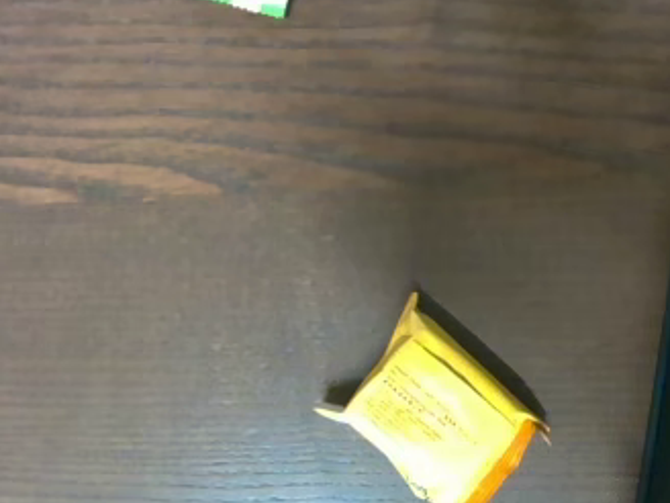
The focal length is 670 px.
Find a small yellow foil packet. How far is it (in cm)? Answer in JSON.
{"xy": [434, 412], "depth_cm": 24.1}
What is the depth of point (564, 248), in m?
0.272
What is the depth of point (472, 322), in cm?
27.1
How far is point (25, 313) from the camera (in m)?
0.275
